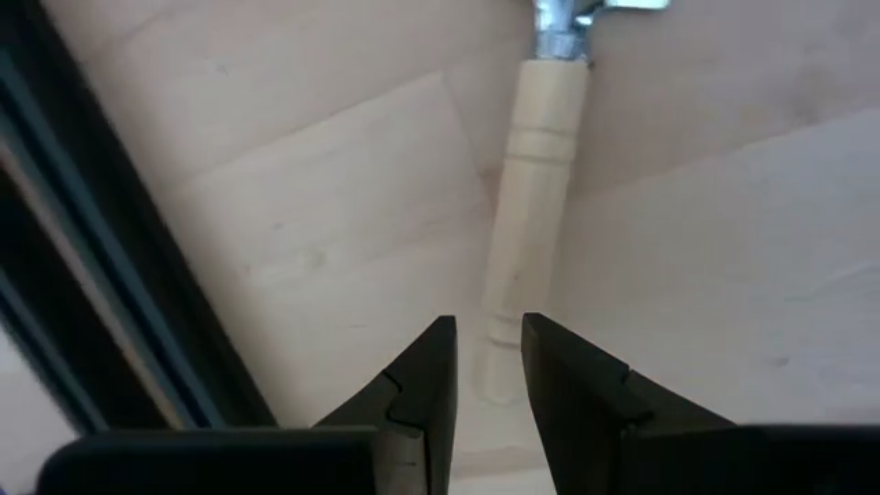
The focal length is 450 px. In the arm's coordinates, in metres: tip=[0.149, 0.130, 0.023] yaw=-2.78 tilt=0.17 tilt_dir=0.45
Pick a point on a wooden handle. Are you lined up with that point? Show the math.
Wooden handle: at (535, 206)
Spot straight below the gripper: (489, 300)
Error right in the picture ≈ 0.011 m
Error up in the picture ≈ 0.027 m
Picture right, in the arm's axes = (cos(yaw), sin(yaw)) = (cos(-2.78), sin(-2.78)) = (-0.935, -0.354)
Picture up, in the arm's axes = (-sin(yaw), cos(yaw)) = (0.354, -0.935)
Move = error right * picture right + error up * picture up = 0.011 * (-0.935, -0.354) + 0.027 * (0.354, -0.935) = (-0.001, -0.029) m
New position = tip + move = (0.149, 0.130) + (-0.001, -0.029) = (0.148, 0.101) m
Length of the move = sqrt((-0.001)^2 + (-0.029)^2) = 0.029 m
Lined up (within 0.02 m)? 0.029 >= 0.02, so no
